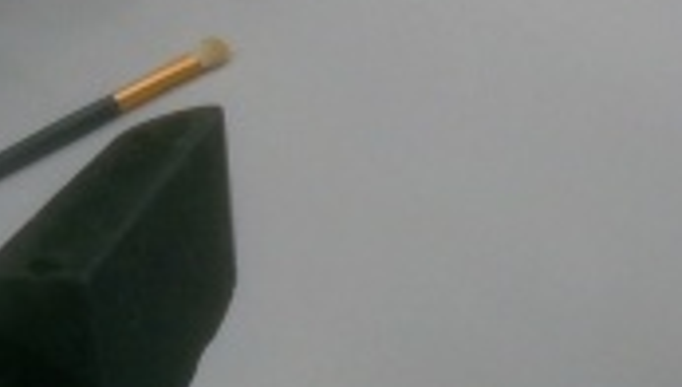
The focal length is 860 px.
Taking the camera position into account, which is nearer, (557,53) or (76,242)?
(76,242)

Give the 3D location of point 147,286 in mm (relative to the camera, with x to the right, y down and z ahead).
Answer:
(-16, 8, 77)

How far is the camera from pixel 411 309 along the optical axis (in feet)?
0.81

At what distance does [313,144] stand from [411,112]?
0.04 meters

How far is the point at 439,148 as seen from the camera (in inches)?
11.64

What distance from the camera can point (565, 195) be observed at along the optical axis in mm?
267

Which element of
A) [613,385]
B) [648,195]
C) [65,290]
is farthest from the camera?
[648,195]

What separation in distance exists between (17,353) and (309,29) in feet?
0.99

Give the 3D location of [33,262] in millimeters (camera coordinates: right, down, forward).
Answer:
(-23, 5, 70)

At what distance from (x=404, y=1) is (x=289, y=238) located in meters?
0.14

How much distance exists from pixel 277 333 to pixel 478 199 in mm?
76

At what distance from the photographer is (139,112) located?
327 millimetres

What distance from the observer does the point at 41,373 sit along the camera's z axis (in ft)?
0.23

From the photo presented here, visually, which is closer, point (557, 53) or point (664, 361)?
point (664, 361)

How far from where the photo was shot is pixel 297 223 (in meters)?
0.28

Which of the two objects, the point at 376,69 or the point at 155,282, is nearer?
the point at 155,282

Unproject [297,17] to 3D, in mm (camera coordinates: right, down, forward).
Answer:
(-18, -76, 368)

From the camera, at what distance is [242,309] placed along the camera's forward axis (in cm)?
25.4

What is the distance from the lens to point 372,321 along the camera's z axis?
24.5cm

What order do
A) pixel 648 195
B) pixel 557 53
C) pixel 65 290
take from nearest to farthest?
pixel 65 290 → pixel 648 195 → pixel 557 53

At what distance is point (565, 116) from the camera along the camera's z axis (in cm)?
29.7

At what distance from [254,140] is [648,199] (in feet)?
0.45
